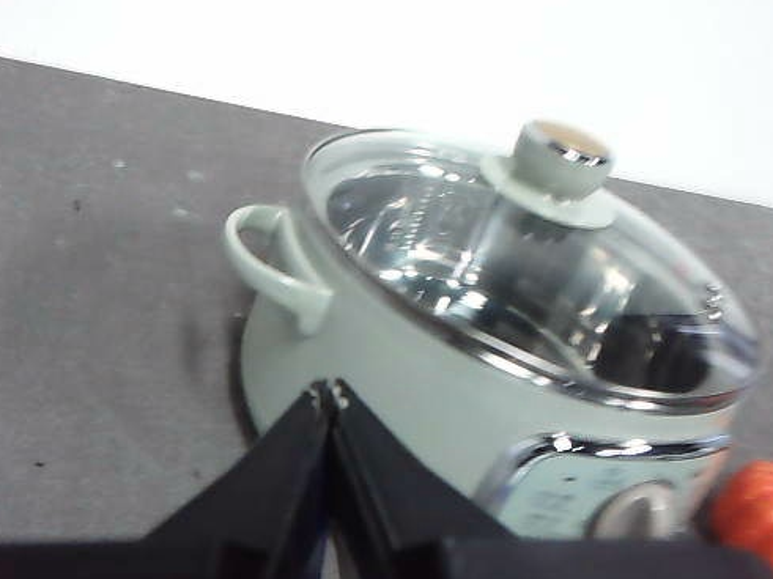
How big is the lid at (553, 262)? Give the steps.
Real size ≈ 23.6 cm
Edges: (367, 132), (739, 392)
Size in pixels = sqrt((739 - 367)^2 + (392 - 132)^2) = 454 px
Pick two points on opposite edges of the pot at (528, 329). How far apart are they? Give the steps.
Real size ≈ 23.4 cm
Edges: (240, 209), (737, 407)
Size in pixels = sqrt((737 - 240)^2 + (407 - 209)^2) = 535 px
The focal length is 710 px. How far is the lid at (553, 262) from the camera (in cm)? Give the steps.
Depth = focal length * real size / size in pixels = 710 * 23.6 / 454 = 36.9 cm
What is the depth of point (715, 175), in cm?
107.3
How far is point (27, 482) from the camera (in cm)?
32.3
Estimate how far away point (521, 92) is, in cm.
90.0
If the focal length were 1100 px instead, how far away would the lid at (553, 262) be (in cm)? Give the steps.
Depth = focal length * real size / size in pixels = 1100 * 23.6 / 454 = 57.2 cm
